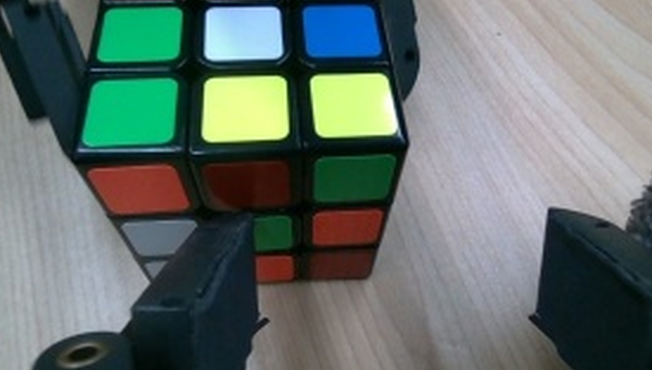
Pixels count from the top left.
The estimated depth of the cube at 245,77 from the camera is 8.5 cm.
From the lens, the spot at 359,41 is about 8.8 cm away.
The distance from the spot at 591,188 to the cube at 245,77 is 11.6 cm.
